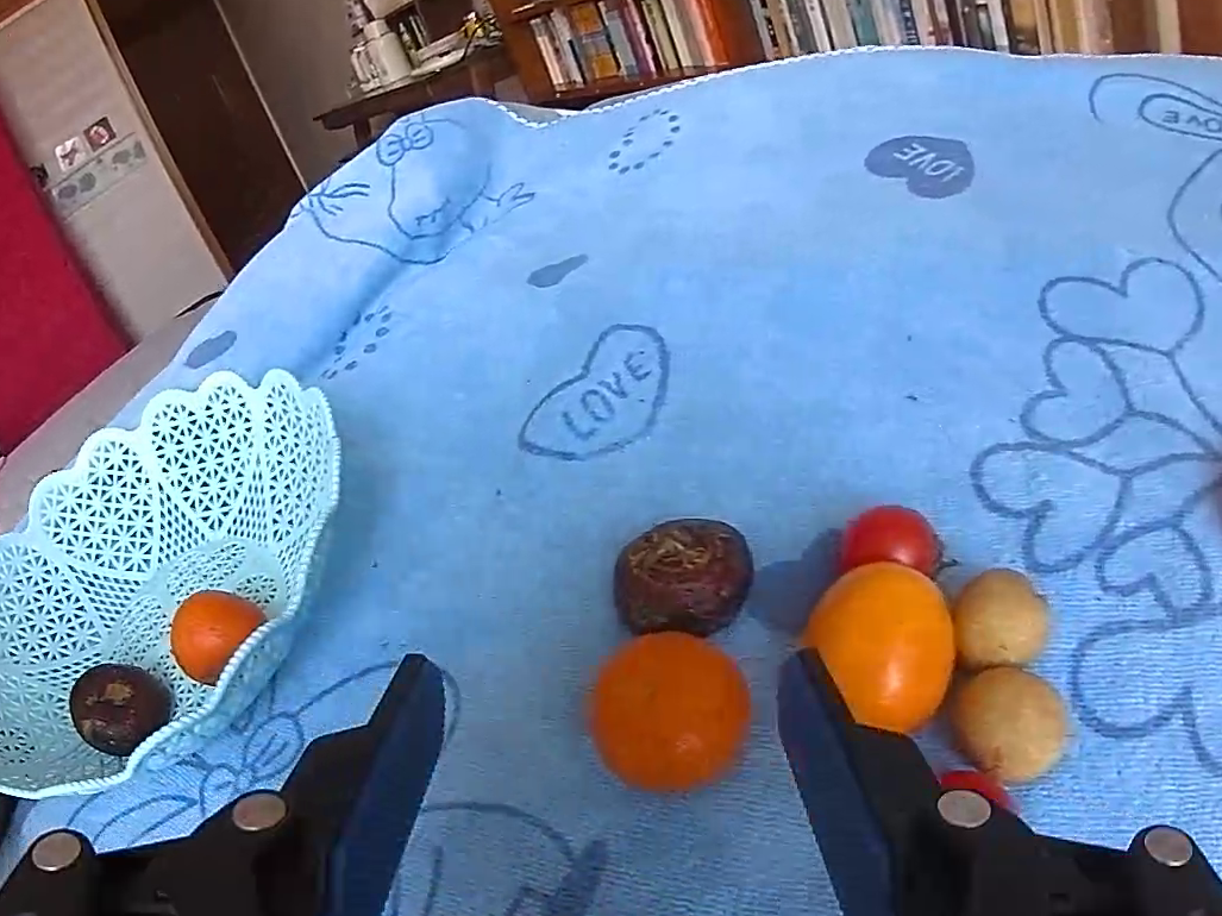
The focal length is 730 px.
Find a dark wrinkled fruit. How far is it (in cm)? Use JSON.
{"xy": [684, 578], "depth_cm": 19.6}
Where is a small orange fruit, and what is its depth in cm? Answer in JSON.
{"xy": [669, 709], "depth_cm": 15.9}
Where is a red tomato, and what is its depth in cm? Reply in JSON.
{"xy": [889, 540], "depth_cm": 18.1}
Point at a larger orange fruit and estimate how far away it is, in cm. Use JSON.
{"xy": [883, 644], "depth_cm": 15.1}
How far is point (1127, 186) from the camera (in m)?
0.280
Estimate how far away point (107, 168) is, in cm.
268.2
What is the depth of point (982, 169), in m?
0.332
